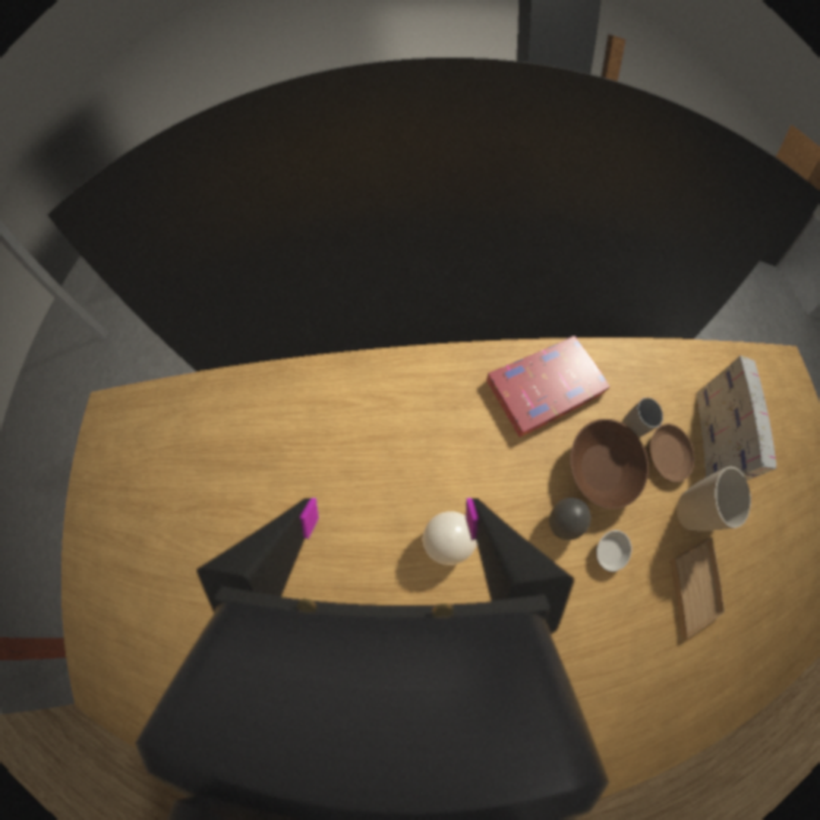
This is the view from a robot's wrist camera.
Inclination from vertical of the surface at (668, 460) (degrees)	90 degrees
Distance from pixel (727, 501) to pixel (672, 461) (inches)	4.7 inches
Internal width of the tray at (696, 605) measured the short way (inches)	3.5 inches
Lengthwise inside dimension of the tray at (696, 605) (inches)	5.3 inches
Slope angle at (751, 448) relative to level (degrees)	89 degrees
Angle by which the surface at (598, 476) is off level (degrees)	0 degrees
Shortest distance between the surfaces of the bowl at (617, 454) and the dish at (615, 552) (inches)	1.3 inches
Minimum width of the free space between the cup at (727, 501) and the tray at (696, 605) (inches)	0.9 inches
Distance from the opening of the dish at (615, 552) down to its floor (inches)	0.5 inches
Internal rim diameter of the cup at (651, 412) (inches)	1.8 inches
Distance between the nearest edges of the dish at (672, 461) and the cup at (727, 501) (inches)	0.6 inches
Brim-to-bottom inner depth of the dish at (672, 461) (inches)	0.5 inches
